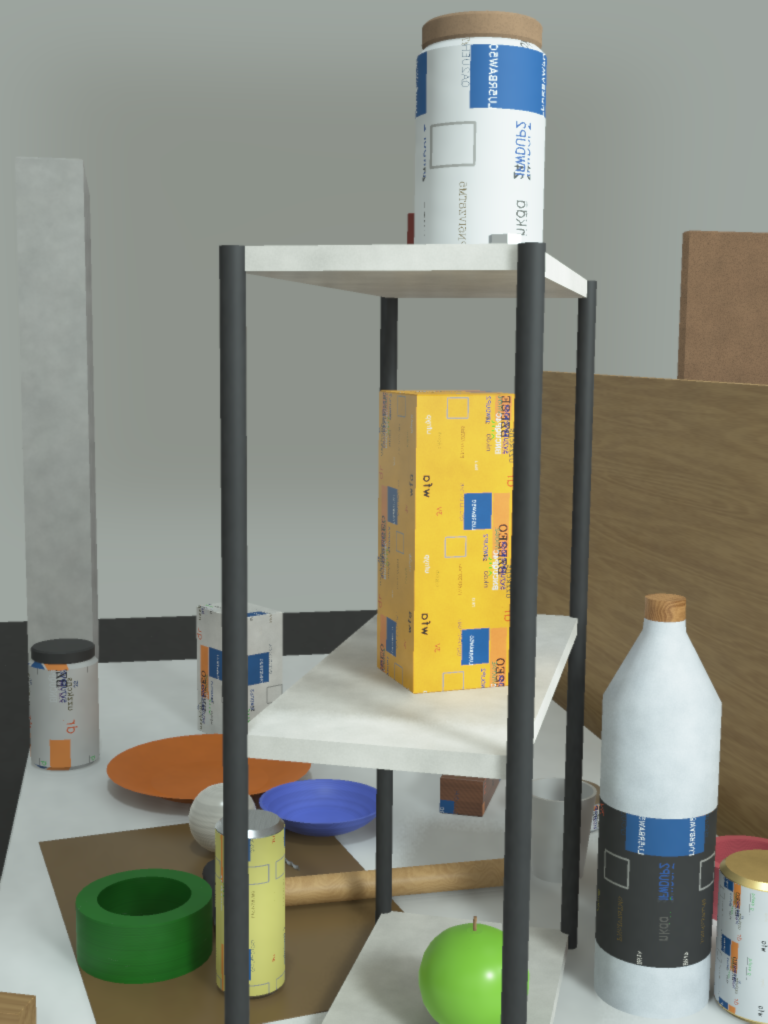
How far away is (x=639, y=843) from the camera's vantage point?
3.107ft

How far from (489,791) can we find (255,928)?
1.597ft

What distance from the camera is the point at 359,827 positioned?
1.299 metres

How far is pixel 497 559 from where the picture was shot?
80.8 centimetres

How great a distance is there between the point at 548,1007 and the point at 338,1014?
0.507ft

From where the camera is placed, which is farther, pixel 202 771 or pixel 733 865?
pixel 202 771

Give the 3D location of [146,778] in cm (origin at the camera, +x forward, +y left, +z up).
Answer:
(146.2, 27.0, -30.3)

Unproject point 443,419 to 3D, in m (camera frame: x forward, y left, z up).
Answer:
(0.784, -0.036, 0.056)

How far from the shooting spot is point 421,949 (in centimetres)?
103.5

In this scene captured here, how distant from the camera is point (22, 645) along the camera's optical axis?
5103 mm

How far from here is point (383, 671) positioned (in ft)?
2.795

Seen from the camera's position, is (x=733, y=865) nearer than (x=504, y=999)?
No

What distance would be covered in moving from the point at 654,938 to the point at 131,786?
0.656m

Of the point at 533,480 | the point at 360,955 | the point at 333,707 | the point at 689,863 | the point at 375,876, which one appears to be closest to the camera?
the point at 533,480

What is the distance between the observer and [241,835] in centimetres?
71.7

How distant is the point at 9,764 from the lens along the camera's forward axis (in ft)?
12.010

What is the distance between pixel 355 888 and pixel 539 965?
0.200 metres

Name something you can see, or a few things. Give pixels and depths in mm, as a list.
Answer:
- cup [552,827]: 1188 mm
